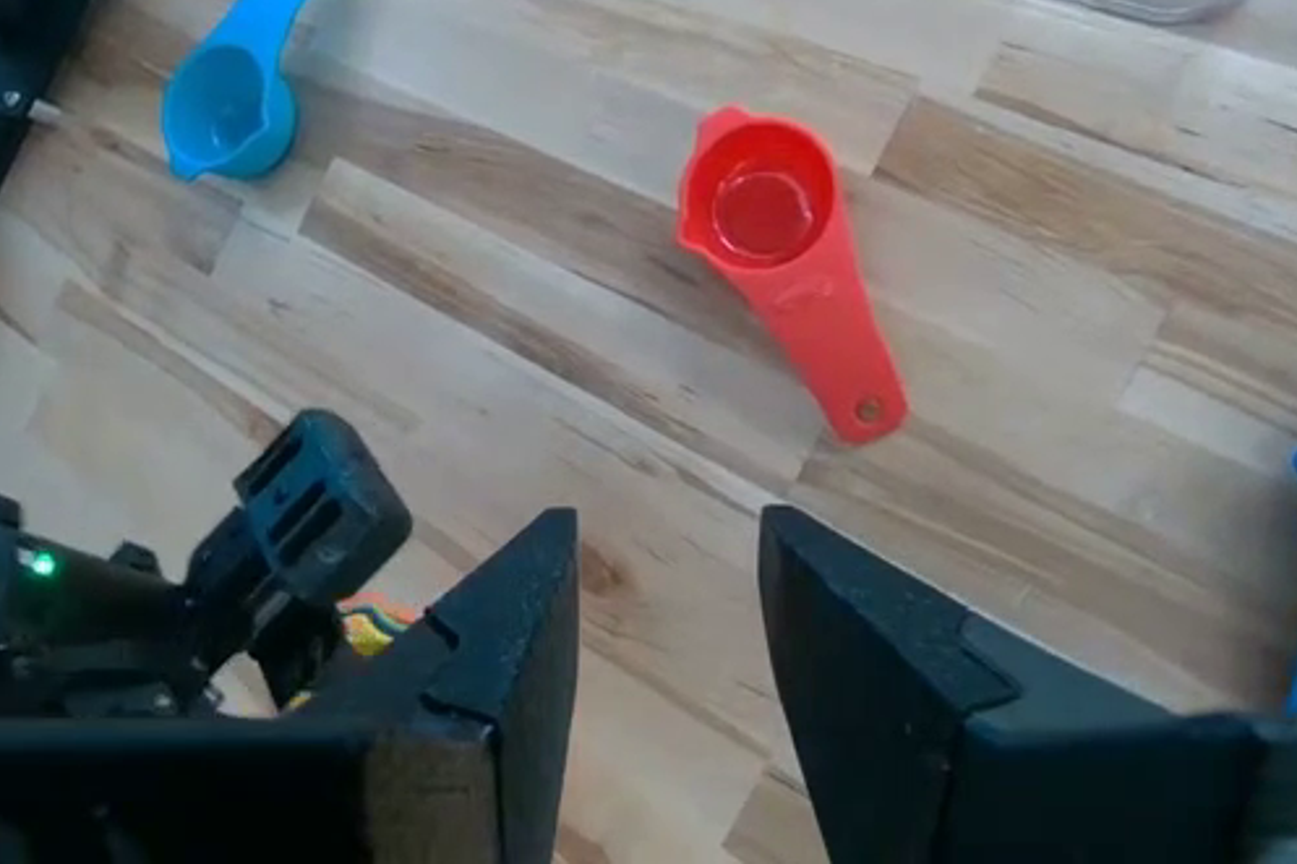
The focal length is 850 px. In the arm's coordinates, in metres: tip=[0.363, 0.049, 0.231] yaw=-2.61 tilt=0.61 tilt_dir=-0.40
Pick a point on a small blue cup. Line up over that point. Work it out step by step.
Small blue cup: pixel (230, 108)
Where the gripper would land: (863, 513)
Gap right in the picture ≈ -0.302 m
Gap up in the picture ≈ 0.203 m
Picture right, in the arm's axes = (cos(yaw), sin(yaw)) = (cos(-2.61), sin(-2.61)) = (-0.862, -0.507)
Picture up, in the arm's axes = (-sin(yaw), cos(yaw)) = (0.507, -0.862)
Move = gap right × picture right + gap up × picture up = -0.302 × (-0.862, -0.507) + 0.203 × (0.507, -0.862) = (0.363, -0.022) m
New position = tip + move = (0.363, 0.049) + (0.363, -0.022) = (0.726, 0.027) m
Distance to move = √(0.363² + (-0.022)²) = 0.364 m
Lined up before moving (within 0.02 m)? 0.364 ≥ 0.02, so no
